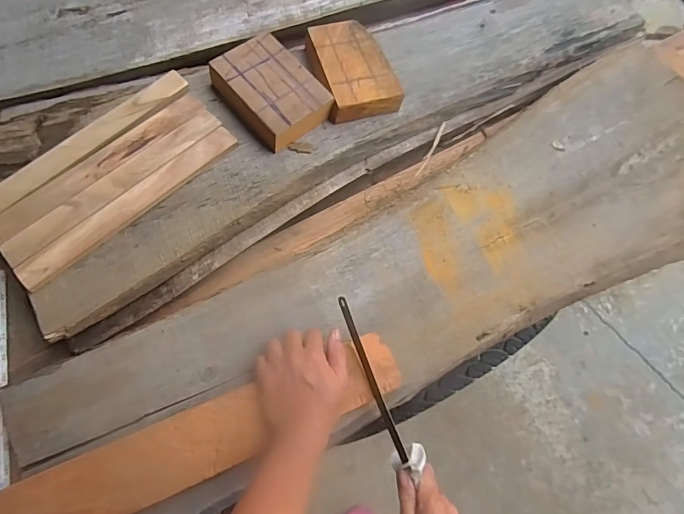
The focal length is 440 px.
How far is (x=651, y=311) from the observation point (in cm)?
135.6

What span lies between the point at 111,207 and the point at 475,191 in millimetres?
496

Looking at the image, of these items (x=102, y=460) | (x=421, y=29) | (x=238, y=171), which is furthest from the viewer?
(x=421, y=29)

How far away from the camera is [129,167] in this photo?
1.809ft

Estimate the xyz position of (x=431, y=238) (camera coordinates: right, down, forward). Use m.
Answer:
(0.119, -0.027, 0.612)

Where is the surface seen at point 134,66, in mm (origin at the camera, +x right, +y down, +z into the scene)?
(-318, -292, 628)

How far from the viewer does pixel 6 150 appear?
54.1 centimetres

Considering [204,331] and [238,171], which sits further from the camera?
[238,171]

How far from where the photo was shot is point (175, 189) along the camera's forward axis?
1.830 ft

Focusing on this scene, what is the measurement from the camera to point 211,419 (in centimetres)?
48.0

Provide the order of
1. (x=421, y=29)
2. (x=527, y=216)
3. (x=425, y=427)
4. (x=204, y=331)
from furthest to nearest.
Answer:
(x=425, y=427) → (x=421, y=29) → (x=527, y=216) → (x=204, y=331)

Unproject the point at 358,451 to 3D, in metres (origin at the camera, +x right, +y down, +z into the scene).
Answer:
(0.035, 0.491, 1.162)

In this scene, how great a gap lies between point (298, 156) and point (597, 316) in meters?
1.111

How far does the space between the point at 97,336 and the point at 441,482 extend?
97.4 centimetres

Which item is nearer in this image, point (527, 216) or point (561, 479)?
point (527, 216)

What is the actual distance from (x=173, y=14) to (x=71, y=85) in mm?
196

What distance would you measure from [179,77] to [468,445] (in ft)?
3.591

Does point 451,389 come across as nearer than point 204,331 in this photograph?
No

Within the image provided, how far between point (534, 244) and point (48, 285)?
2.062 ft

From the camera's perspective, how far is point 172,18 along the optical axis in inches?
25.86

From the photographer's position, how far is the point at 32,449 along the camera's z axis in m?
0.464

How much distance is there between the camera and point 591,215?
0.671 meters

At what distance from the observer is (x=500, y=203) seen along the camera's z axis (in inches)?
25.52
